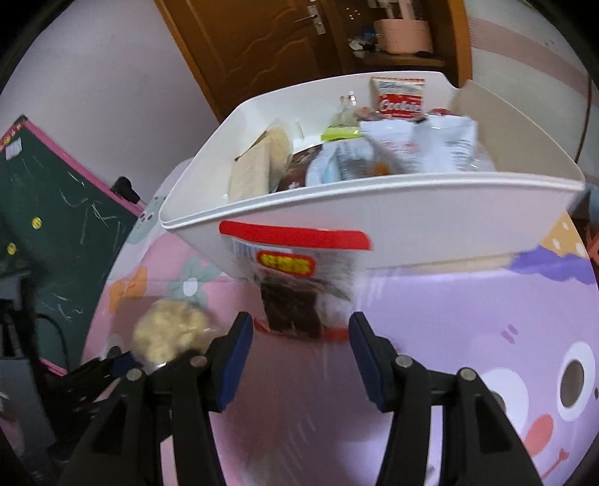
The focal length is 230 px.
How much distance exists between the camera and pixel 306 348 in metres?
0.147

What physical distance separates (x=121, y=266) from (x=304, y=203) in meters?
0.342

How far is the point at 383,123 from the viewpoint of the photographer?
0.436ft

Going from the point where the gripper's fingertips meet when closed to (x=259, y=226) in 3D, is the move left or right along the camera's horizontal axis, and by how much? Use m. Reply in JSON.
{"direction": "left", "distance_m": 0.022}

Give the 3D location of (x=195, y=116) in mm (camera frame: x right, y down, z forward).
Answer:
(-624, -841, 1063)

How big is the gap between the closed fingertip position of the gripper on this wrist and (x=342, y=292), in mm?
28

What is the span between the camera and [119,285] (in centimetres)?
25.9

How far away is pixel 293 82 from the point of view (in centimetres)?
102.8

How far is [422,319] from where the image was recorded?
13.3cm

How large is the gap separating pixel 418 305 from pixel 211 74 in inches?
61.55

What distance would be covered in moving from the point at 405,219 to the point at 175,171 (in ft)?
1.575

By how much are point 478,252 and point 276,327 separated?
0.152 meters

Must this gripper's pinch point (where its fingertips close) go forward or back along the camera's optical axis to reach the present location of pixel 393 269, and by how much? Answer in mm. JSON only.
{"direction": "forward", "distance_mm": 29}

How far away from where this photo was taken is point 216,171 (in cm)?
20.1

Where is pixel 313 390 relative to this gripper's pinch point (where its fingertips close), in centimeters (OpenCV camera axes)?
(0.8, 4.9, 0.0)

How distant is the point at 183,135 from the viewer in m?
0.999

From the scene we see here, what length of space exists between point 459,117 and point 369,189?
0.110 meters

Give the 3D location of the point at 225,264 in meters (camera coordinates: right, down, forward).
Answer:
(-0.058, 0.005, 0.171)

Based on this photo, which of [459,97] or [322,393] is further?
[459,97]

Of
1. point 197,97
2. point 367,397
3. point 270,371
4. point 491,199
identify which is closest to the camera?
point 491,199

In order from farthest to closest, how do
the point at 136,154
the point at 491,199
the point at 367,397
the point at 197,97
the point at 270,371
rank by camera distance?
1. the point at 197,97
2. the point at 136,154
3. the point at 270,371
4. the point at 367,397
5. the point at 491,199

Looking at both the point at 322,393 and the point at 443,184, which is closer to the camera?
the point at 443,184

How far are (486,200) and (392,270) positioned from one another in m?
0.087

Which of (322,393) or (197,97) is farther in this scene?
(197,97)

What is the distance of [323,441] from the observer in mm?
107

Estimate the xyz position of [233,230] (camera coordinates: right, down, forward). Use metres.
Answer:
(-0.037, -0.015, 0.122)

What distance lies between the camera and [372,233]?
0.399 feet
